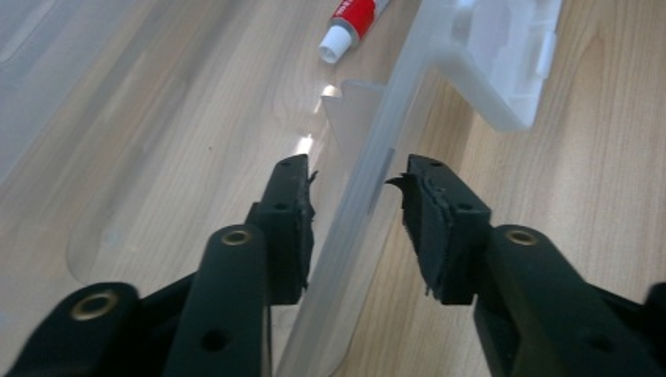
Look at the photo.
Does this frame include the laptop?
nope
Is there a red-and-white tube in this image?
yep
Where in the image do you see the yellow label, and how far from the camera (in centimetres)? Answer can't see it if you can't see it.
can't see it
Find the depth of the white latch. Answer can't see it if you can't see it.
approx. 12.3 cm
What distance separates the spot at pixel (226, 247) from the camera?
approx. 7.2 cm
